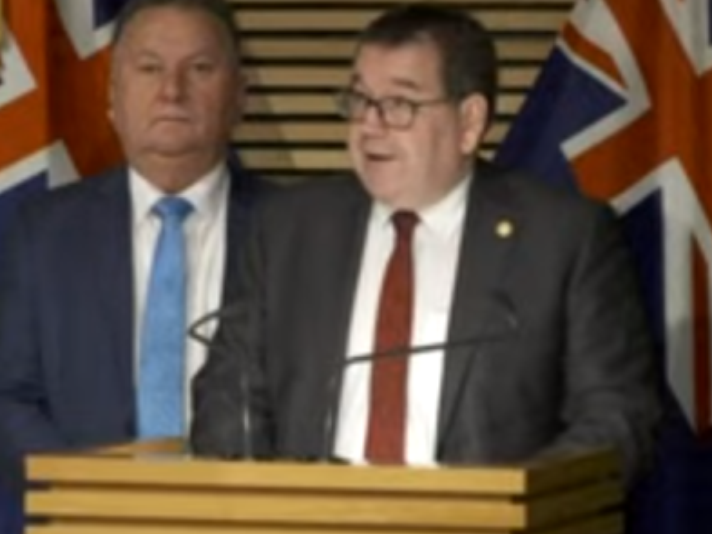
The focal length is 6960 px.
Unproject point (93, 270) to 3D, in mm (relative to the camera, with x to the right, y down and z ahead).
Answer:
(-508, 7, 13458)

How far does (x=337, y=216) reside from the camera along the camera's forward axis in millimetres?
12000

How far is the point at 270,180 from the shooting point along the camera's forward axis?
46.7 ft

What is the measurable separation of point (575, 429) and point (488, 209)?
511 millimetres

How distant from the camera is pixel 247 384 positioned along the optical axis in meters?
11.7

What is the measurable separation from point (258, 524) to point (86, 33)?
4502 millimetres

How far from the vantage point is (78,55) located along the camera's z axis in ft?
48.3

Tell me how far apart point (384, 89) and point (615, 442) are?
77cm

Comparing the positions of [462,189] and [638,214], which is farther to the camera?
[638,214]

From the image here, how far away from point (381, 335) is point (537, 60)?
12.2ft

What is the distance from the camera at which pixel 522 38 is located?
1532 centimetres

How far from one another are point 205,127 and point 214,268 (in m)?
0.28

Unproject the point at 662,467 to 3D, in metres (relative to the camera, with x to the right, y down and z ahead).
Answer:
(0.64, 0.42, 14.52)

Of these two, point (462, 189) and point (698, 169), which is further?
point (698, 169)

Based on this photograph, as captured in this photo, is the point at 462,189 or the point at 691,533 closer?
the point at 462,189

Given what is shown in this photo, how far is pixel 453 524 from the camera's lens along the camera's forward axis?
1024 centimetres

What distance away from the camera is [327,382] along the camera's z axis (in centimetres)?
1162

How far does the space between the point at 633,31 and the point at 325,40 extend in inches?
41.5

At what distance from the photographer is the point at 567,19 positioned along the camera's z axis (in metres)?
14.9

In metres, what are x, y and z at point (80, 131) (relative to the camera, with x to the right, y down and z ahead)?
(-0.58, -0.29, 14.68)

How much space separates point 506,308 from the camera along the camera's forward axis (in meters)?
11.6
